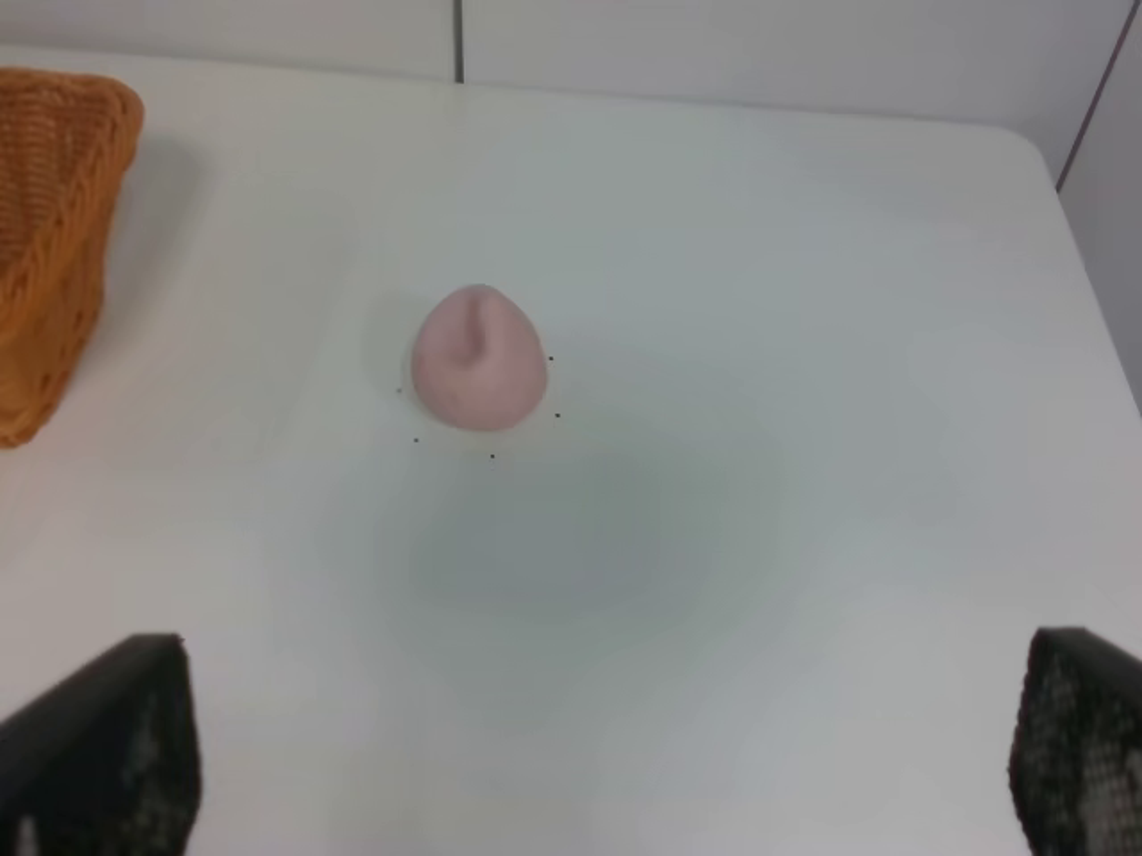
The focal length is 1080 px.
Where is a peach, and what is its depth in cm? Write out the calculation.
Pixel: (479, 357)
Edges: (429, 314), (527, 413)
Apparent size = sqrt((527 - 429)^2 + (413 - 314)^2) = 139 px
True size ≈ 6.6 cm
Depth = focal length * true size / apparent size = 1080 * 6.6 / 139 = 51.3 cm
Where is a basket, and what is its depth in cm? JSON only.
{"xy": [54, 234], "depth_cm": 44.9}
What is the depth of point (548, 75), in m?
0.699
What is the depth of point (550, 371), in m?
0.532
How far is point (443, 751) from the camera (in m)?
0.401
